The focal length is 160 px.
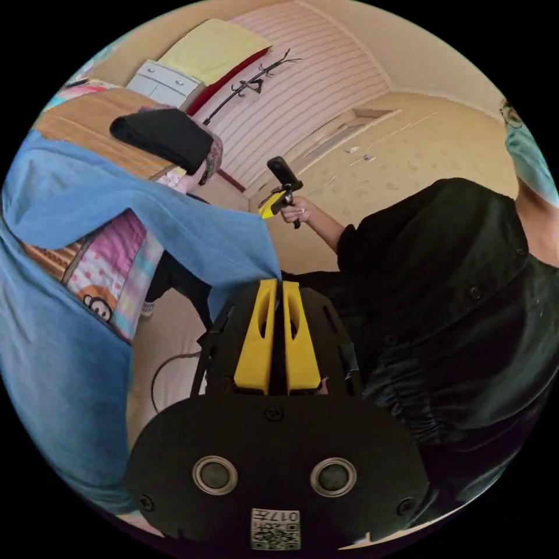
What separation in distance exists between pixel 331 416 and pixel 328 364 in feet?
0.082

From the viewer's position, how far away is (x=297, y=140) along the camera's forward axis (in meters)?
1.906

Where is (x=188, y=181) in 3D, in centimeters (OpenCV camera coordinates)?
(-34.4, -38.4, 47.9)

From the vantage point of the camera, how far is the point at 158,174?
12.44 inches

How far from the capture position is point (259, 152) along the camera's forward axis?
76.84 inches

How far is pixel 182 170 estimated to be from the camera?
1.332 ft

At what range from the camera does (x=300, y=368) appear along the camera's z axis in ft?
0.218

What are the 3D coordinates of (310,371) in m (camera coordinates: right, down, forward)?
(0.012, 0.037, 0.065)

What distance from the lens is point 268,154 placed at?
201.3 cm

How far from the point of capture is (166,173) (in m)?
0.342

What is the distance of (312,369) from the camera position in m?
0.066

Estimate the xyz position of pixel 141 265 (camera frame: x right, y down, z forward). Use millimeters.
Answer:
(-301, -43, 275)

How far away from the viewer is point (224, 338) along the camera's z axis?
7.7 cm
